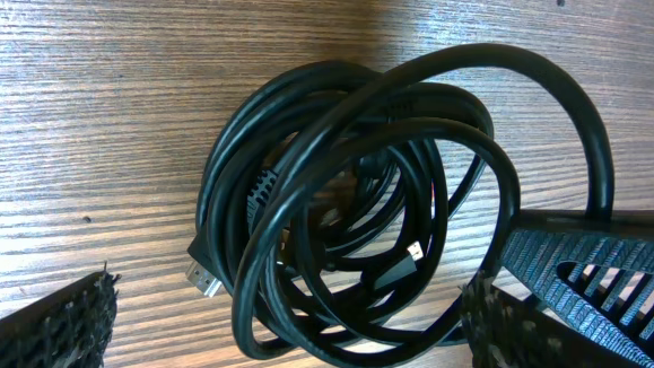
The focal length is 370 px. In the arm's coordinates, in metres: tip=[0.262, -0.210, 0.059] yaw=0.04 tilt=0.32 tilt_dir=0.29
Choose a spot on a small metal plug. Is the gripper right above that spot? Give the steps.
Small metal plug: pixel (201, 278)
Where the gripper would land: (276, 263)
Offset right in the picture ≈ -0.021 m
Offset up in the picture ≈ -0.028 m
Picture right, in the arm's axes = (cos(yaw), sin(yaw)) = (cos(0.04), sin(0.04)) = (0.999, 0.040)
Picture up, in the arm's axes = (-sin(yaw), cos(yaw)) = (-0.040, 0.999)
Move = offset right * picture right + offset up * picture up = -0.021 * (0.999, 0.040) + (-0.028) * (-0.040, 0.999) = (-0.020, -0.029) m
New position = tip + move = (0.262, -0.210) + (-0.020, -0.029) = (0.242, -0.239) m
Distance to move = sqrt((-0.020)^2 + (-0.029)^2) = 0.035 m
Lined up (within 0.02 m)? 0.035 >= 0.02, so no
